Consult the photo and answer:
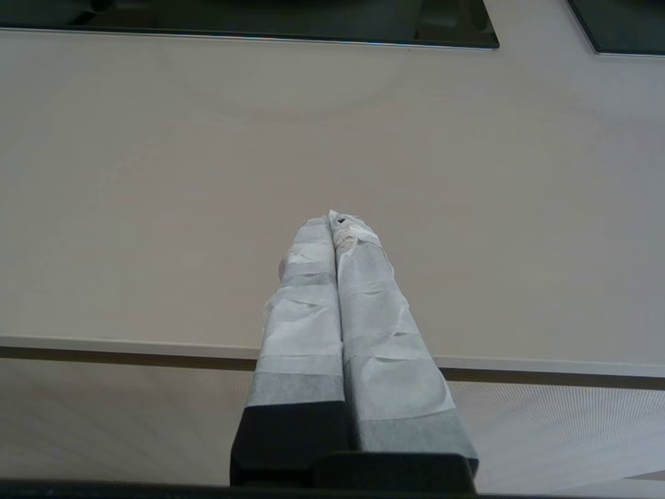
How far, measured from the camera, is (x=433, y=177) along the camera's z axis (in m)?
0.296

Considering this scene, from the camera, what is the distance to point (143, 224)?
10.04 inches

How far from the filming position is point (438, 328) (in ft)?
0.774

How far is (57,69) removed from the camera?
32.8 centimetres

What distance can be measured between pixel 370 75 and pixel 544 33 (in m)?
0.171

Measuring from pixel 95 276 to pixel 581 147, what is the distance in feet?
1.070

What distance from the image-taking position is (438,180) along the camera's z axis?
0.966 ft

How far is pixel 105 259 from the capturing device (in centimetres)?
23.9

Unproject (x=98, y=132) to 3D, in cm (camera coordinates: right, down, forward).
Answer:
(-16.2, -8.1, 29.4)

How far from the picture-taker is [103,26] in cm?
36.0

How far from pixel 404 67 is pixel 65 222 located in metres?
0.272

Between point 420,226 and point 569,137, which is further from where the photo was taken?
point 569,137

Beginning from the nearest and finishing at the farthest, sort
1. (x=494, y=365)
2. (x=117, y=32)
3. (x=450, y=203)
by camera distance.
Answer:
1. (x=494, y=365)
2. (x=450, y=203)
3. (x=117, y=32)

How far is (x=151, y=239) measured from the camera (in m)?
0.250

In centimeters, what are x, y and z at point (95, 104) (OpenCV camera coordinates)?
(-17.1, -10.5, 30.9)

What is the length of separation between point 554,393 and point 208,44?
0.347 m

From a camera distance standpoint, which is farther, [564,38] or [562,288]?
[564,38]

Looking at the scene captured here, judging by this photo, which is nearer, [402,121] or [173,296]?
[173,296]

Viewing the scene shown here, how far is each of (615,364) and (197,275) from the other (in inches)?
8.70

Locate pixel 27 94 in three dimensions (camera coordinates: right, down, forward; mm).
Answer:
(-225, -114, 310)

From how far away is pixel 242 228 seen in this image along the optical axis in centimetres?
26.0

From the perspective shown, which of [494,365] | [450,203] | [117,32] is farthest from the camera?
[117,32]

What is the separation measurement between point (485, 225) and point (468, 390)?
9.9 cm
